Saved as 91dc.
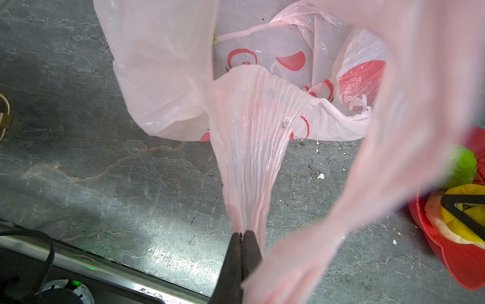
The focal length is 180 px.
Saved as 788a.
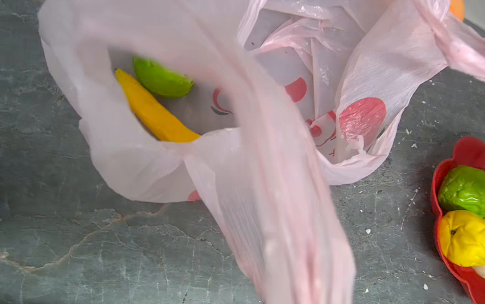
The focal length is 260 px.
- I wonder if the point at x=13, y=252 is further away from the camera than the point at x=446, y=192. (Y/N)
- N
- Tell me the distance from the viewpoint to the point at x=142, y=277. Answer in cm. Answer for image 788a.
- 29.0 centimeters
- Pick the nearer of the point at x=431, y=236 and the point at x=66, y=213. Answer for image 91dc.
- the point at x=66, y=213
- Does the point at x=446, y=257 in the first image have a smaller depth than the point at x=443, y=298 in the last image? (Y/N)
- Y
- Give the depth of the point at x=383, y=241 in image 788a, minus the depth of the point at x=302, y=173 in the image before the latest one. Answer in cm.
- 5.7 centimeters
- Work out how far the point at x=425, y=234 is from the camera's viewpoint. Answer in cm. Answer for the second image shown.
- 35.9 centimeters
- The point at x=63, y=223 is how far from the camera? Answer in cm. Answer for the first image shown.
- 21.1 centimeters
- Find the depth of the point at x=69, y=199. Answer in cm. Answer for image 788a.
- 30.3 centimeters
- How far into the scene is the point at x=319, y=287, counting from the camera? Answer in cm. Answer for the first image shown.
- 26.8 centimeters
